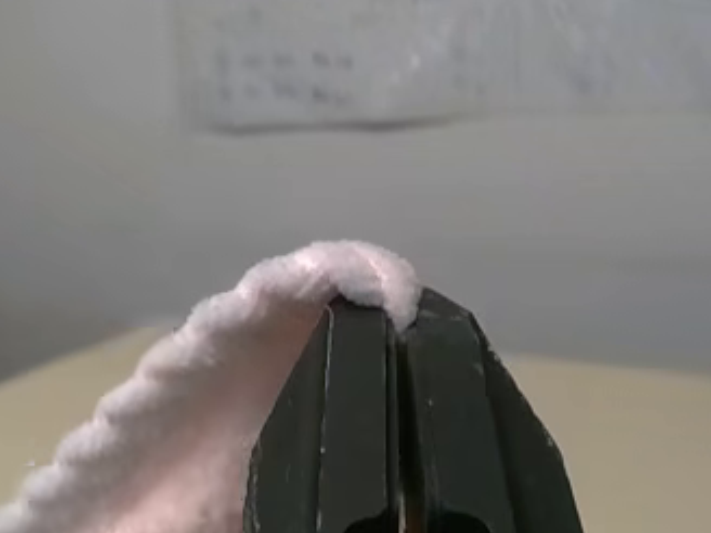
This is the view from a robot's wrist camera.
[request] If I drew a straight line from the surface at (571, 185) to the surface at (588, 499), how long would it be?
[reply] 627 millimeters
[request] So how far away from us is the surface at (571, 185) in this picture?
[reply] 1214 millimeters
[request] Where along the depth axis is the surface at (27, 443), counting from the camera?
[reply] 783 millimeters
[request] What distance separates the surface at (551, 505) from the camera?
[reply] 82 millimeters
